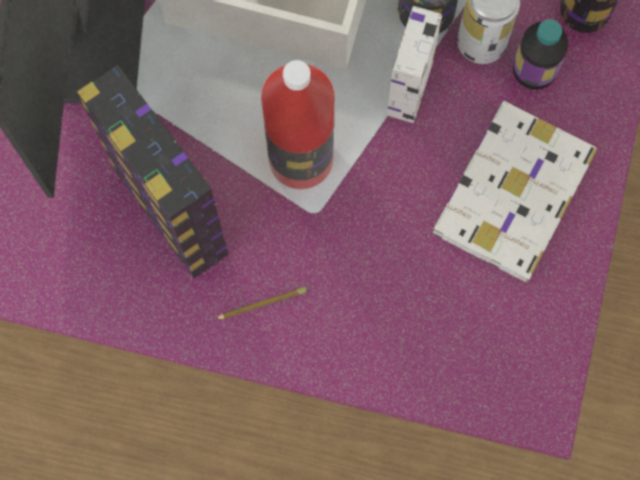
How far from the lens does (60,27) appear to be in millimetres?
1767

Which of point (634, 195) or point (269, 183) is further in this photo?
point (634, 195)

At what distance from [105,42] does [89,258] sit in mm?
304

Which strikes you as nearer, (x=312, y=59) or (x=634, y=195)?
(x=312, y=59)

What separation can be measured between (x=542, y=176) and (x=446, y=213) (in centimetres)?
13.9

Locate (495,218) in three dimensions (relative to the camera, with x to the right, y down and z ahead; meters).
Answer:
(0.232, -0.028, 1.837)

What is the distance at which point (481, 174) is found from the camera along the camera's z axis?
185.2 centimetres

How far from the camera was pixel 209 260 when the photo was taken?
1.807 metres

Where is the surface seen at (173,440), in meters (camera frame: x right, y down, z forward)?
(-0.260, 0.356, 2.469)

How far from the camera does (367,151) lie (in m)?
1.882

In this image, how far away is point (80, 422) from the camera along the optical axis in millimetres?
2478

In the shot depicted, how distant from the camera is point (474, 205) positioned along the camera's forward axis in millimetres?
1841

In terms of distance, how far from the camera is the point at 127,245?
184.9 cm

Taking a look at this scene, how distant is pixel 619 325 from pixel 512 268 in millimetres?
769

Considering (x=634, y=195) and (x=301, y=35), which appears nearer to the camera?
(x=301, y=35)

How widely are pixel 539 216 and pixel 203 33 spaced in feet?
1.725

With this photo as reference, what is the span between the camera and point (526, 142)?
6.114 feet

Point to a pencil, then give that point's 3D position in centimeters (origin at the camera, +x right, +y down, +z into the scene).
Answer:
(263,303), at (-7.4, 8.3, 182.1)
